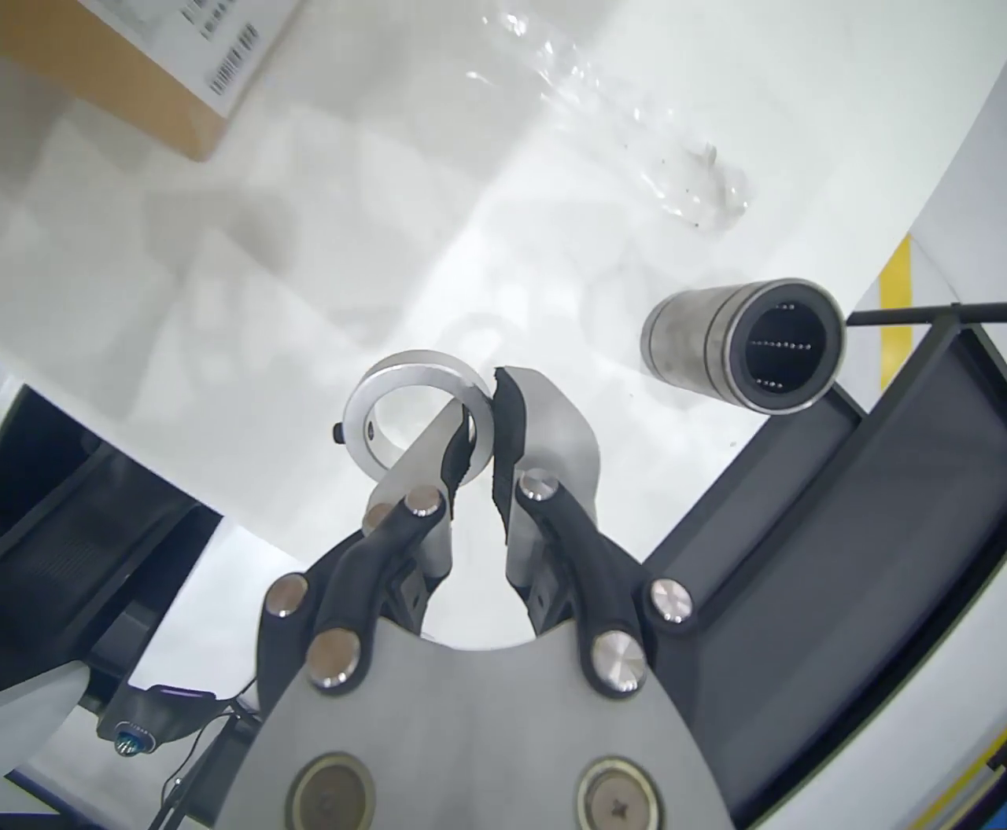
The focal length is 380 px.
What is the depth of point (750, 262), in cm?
19.1
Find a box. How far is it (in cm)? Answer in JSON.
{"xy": [173, 67], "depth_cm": 13.3}
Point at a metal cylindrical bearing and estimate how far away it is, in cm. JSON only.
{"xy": [764, 347], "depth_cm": 15.8}
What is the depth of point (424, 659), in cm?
5.9
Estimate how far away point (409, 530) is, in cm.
8.0
